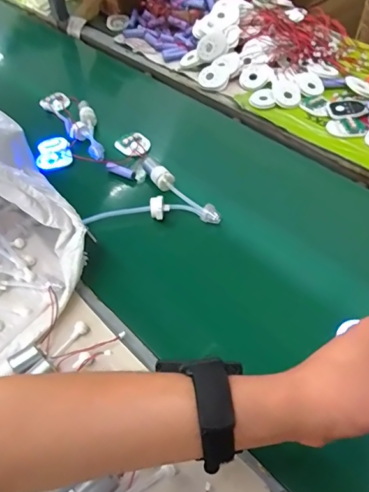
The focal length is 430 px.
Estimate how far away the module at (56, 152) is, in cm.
70.4
